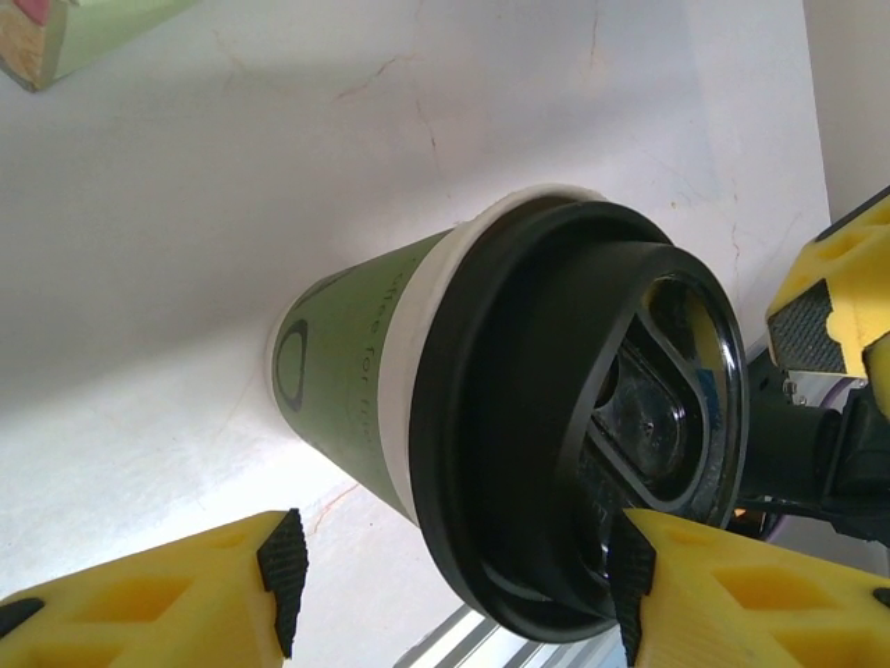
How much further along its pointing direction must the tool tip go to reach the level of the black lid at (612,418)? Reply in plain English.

The along-axis distance from the fingertips to the black lid at (612,418) works out to 1.8 centimeters.

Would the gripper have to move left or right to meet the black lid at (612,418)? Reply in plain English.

To center on the black lid at (612,418), the arm must translate right.

